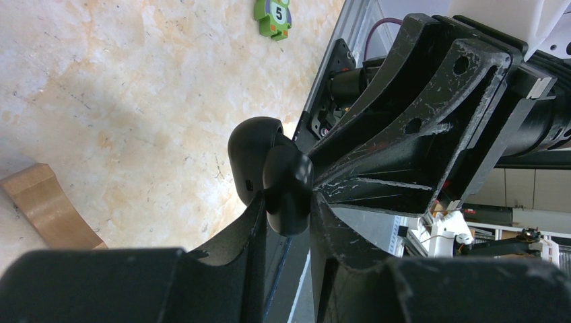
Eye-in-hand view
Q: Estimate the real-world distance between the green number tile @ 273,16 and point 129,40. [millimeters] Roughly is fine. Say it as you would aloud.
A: one hundred eighty-four millimetres
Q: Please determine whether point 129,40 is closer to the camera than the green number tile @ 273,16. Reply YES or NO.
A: YES
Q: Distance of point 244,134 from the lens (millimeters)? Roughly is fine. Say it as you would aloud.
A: one hundred thirty-seven millimetres
